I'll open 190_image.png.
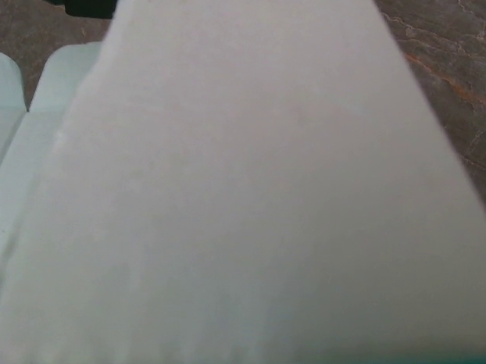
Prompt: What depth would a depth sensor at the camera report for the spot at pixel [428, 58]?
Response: Depth: 0.224 m.

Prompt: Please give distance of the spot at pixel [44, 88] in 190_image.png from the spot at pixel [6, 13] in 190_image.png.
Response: Roughly 0.261 m.

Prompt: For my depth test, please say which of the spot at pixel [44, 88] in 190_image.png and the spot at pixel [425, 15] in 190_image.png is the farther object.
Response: The spot at pixel [425, 15] in 190_image.png is the more distant one.

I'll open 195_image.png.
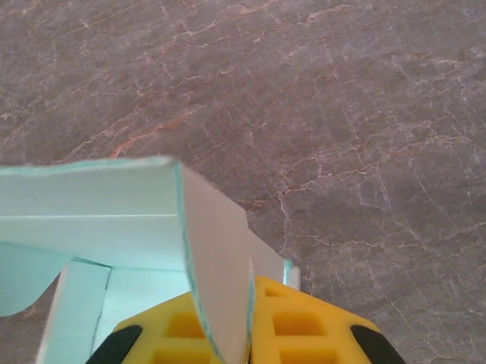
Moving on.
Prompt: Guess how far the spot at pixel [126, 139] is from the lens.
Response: Its depth is about 0.280 m.

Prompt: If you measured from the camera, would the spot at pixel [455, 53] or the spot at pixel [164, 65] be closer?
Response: The closer one is the spot at pixel [455, 53].

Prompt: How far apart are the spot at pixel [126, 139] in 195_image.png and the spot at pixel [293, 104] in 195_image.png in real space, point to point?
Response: That's roughly 0.153 m.

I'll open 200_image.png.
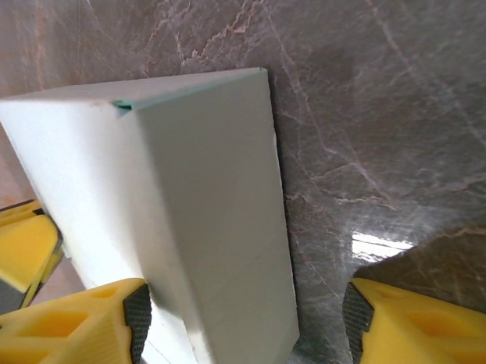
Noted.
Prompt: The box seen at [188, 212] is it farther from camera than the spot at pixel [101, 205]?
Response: No

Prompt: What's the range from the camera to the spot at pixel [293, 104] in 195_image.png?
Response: Close to 0.247 m.

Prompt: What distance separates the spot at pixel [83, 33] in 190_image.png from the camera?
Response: Maybe 0.311 m.

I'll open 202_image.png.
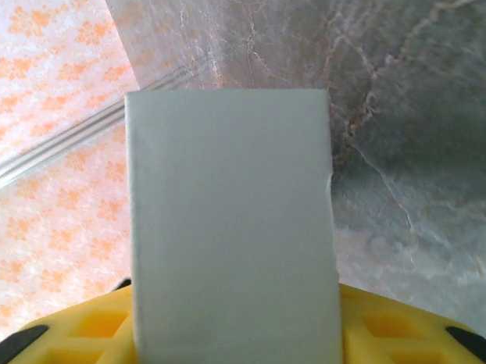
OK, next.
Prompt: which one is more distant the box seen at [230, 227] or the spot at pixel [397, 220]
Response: I think the spot at pixel [397, 220].

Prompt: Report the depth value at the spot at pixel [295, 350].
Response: Its depth is about 0.061 m.

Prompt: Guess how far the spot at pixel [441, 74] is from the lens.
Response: Roughly 0.068 m.

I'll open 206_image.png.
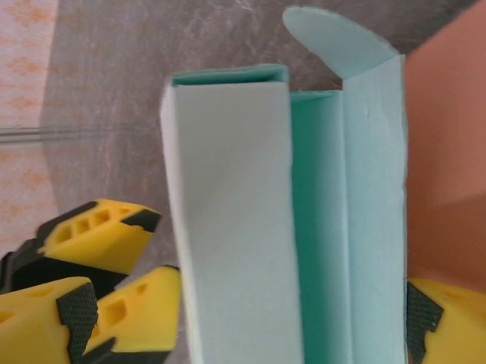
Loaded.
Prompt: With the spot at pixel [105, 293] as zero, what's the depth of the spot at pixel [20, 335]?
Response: Roughly -0.143 m.

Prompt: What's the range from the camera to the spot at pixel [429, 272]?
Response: Somewhere near 0.113 m.

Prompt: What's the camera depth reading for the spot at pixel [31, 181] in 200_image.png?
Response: Depth: 0.173 m.

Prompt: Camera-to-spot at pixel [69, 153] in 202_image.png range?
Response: Looks like 0.732 m.

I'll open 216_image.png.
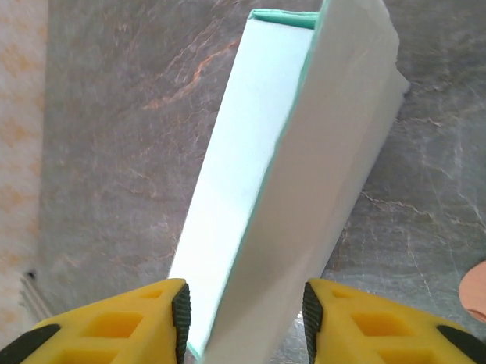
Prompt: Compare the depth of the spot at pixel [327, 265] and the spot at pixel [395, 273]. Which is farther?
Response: That's the spot at pixel [327, 265].

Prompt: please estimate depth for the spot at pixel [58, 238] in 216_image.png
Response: About 0.554 m.

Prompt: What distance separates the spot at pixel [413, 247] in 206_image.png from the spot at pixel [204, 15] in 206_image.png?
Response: Straight line: 0.183 m.

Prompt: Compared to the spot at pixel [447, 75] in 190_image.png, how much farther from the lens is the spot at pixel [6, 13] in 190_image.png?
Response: My estimate is 0.136 m.

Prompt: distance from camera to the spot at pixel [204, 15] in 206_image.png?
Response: Approximately 0.200 m.

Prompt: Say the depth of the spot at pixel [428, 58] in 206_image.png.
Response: 0.106 m or so.

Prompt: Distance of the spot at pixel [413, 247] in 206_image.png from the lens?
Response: Somewhere near 0.117 m.

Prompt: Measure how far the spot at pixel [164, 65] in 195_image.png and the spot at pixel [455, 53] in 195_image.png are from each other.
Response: About 0.249 m apart.

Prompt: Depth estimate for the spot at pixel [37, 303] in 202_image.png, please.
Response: The spot at pixel [37, 303] in 202_image.png sits about 0.688 m away.

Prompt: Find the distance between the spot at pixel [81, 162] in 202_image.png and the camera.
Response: Somewhere near 0.735 m.

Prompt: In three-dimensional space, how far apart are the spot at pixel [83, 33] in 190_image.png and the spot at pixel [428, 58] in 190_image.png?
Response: Roughly 0.321 m.

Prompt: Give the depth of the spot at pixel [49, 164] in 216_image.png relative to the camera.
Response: The spot at pixel [49, 164] in 216_image.png sits about 0.574 m away.

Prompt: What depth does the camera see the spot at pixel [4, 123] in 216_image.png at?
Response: About 0.612 m from the camera.

